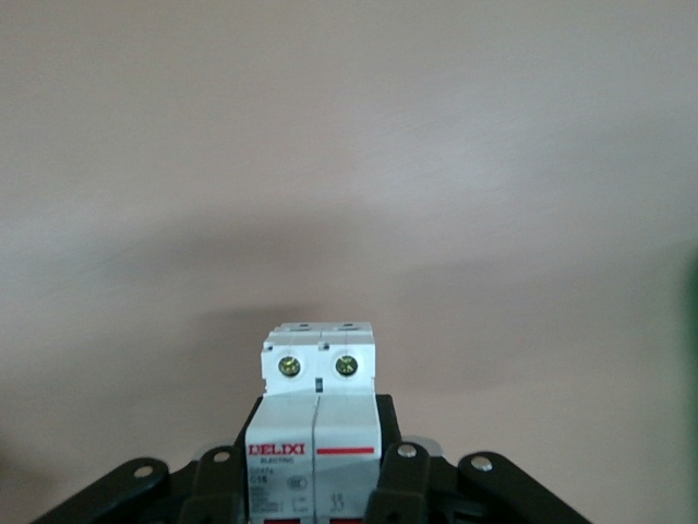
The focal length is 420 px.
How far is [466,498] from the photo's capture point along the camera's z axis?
0.340ft

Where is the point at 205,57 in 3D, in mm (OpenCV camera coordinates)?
(-81, -115, 234)

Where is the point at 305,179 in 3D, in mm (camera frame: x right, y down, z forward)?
(-26, -49, 244)

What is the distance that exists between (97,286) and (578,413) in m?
0.308

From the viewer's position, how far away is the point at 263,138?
9.46 inches

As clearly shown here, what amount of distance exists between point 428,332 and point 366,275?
0.169 feet

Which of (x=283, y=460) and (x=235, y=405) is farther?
(x=235, y=405)

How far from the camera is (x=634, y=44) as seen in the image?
0.786 feet

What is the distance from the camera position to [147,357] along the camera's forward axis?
25.5 cm

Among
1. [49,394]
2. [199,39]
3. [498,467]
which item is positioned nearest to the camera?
[498,467]

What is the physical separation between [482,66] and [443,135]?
0.146 ft

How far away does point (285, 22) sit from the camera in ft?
0.763

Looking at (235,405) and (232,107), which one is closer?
(232,107)

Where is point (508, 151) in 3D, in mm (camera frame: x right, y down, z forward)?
(92, -66, 245)

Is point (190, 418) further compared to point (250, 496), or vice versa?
point (190, 418)

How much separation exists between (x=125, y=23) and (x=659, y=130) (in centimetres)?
31.1

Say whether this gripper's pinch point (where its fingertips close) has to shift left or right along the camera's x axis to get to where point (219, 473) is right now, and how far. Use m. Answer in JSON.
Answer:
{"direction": "left", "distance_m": 0.023}

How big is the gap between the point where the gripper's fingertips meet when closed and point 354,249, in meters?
0.111

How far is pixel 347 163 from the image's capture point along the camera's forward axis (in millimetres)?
244

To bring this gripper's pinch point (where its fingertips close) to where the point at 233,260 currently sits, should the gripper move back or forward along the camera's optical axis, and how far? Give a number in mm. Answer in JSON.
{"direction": "forward", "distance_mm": 85}

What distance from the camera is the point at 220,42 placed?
233 mm

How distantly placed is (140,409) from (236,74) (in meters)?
0.209

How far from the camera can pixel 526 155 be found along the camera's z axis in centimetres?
24.6

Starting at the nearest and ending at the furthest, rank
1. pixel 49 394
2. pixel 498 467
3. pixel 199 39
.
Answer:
pixel 498 467, pixel 199 39, pixel 49 394

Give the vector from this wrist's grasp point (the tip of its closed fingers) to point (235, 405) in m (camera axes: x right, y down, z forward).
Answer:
(-0.061, 0.028, 0.097)

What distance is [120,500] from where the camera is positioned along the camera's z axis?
9.7 cm

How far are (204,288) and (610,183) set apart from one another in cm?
25.0
